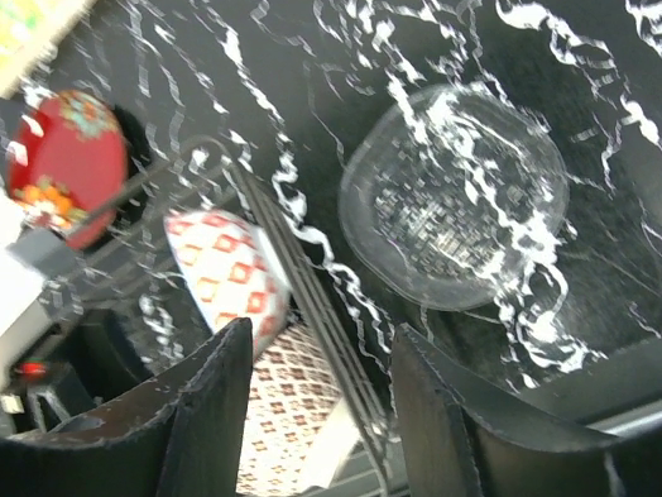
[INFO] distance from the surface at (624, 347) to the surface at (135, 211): 42.0 centimetres.
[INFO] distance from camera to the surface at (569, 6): 34.5 centimetres.
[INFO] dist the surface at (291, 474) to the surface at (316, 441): 2.3 centimetres.
